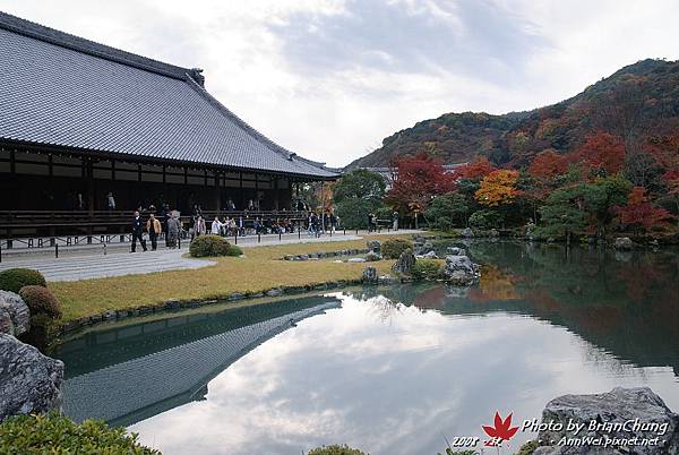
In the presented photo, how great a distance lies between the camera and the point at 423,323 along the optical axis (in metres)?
10.6

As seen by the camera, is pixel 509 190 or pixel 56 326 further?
pixel 509 190

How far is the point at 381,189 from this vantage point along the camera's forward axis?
1816 inches

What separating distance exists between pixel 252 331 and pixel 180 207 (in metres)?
15.0

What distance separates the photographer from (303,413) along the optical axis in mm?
5984

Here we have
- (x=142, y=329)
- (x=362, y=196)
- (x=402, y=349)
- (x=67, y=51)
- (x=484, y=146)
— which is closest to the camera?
(x=402, y=349)

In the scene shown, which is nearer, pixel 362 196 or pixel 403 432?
pixel 403 432

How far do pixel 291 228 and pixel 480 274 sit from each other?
1354cm

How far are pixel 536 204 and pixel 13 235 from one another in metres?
31.3

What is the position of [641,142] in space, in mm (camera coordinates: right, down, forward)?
(20483, -5803, 35094)

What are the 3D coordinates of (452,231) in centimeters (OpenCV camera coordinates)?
(824, 29, 3781)

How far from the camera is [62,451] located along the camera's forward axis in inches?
114

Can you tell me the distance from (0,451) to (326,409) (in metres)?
3.79

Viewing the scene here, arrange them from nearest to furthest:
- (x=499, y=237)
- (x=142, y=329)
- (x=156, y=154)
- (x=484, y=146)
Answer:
(x=142, y=329) → (x=156, y=154) → (x=499, y=237) → (x=484, y=146)

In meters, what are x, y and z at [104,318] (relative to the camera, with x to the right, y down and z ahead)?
(-4.78, 1.85, 10.51)

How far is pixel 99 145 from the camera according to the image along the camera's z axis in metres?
17.1

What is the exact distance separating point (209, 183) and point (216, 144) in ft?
6.79

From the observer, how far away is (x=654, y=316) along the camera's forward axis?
11.0 meters

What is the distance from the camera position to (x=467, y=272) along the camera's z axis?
53.1 ft

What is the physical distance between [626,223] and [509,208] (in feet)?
34.2

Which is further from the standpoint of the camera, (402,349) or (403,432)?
(402,349)

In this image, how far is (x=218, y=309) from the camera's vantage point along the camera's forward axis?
11961 mm

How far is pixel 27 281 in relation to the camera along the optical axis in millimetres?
9773
